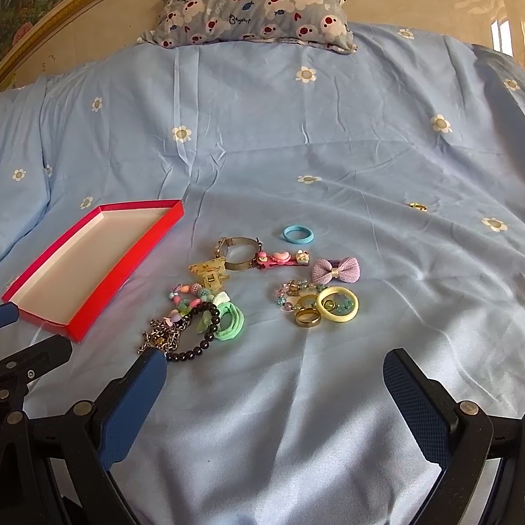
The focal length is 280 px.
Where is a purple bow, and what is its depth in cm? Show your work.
Position in the image: (346, 270)
Edge pixels: (312, 272), (359, 269)
Span in the image = sqrt((359 - 312)^2 + (272 - 269)^2) = 47 px
Actual span ≈ 4.8 cm
Depth = focal length * actual span / span in the image = 280 * 4.8 / 47 = 28.6 cm
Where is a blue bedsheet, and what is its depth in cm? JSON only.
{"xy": [278, 439], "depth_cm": 14.3}
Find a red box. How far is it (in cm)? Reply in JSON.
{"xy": [63, 292], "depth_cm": 31.2}
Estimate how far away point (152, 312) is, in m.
0.271
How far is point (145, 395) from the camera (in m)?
0.086
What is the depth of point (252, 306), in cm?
26.1
